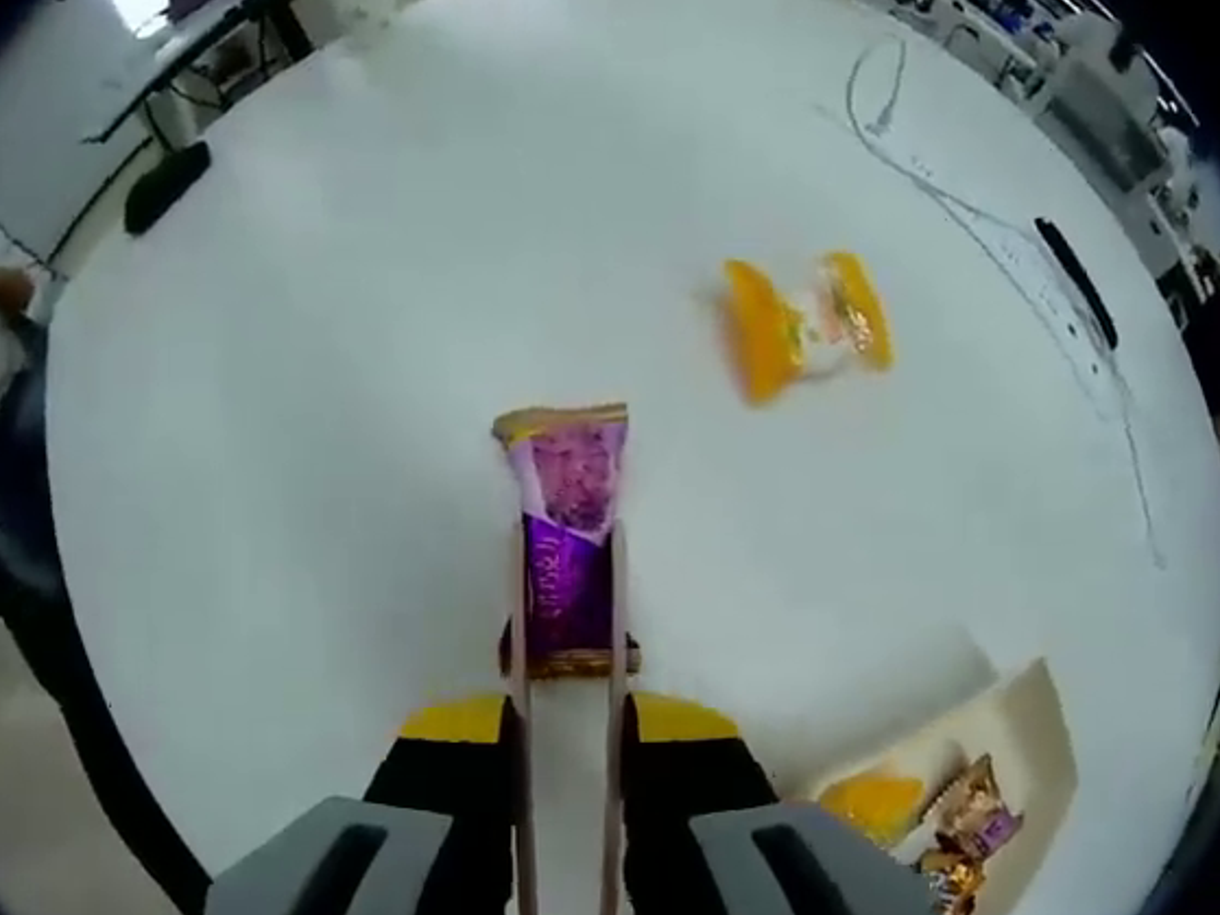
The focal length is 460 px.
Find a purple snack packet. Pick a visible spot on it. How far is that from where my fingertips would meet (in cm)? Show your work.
Where the fingertips would meet: at (608, 667), depth ≈ 12.8 cm
Purple snack packet: at (566, 450), depth ≈ 13.7 cm
Forward = object depth − fingertip depth = 13.7 − 12.8 = 0.9 cm
Right of the fingertips ≈ -1.2 cm
Down from the fingertips ≈ -6.4 cm
Straight-line distance = √(forward² + right² + down²) = √(0.9² + (-1.2)² + (-6.4)²) = 6.6 cm
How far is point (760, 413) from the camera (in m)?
0.154
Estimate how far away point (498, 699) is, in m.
0.096
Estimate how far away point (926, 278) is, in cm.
16.5
